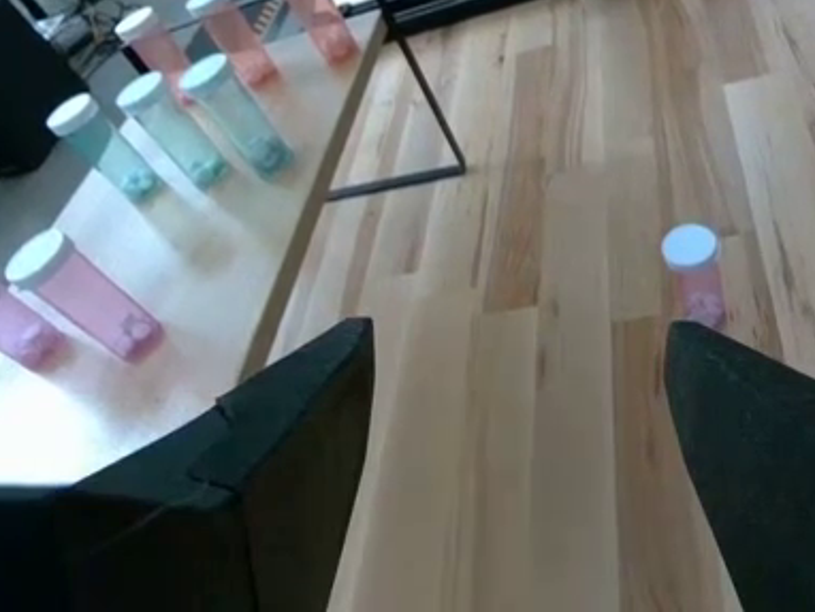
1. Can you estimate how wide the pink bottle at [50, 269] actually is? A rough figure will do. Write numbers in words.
Two centimetres.
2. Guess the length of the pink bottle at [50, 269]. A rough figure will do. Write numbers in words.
Seven centimetres.
